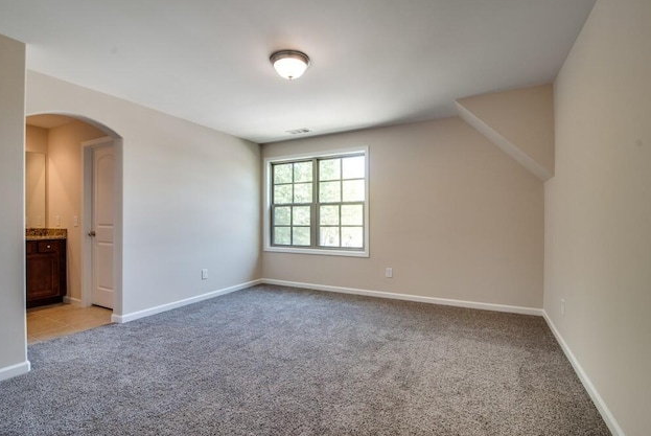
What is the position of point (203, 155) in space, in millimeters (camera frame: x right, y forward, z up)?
(-1716, 4509, 881)

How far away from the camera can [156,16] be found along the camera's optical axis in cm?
207

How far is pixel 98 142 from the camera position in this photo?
13.3 feet

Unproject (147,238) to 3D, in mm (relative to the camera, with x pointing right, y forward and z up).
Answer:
(-2094, 3789, -246)

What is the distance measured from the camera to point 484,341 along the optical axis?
2947 mm

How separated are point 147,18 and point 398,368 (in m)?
3.00

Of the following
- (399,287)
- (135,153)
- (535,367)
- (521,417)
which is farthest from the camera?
(399,287)

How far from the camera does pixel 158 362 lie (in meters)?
2.54

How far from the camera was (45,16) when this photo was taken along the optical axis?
2.08 metres

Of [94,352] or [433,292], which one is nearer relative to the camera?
[94,352]

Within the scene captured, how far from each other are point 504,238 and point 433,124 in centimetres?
168

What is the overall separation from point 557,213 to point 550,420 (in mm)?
1882

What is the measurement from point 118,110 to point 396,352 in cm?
374

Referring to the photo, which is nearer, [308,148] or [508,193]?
[508,193]

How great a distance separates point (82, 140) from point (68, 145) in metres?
0.33

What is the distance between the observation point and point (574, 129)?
2.44m

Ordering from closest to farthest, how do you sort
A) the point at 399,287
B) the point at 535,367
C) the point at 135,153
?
1. the point at 535,367
2. the point at 135,153
3. the point at 399,287

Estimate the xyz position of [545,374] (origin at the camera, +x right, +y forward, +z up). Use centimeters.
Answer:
(158, 231, -112)

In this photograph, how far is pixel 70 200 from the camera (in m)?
4.38

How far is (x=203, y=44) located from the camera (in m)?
2.41

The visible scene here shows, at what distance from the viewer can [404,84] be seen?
10.3 ft

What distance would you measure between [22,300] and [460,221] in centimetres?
435

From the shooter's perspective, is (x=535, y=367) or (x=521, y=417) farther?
(x=535, y=367)
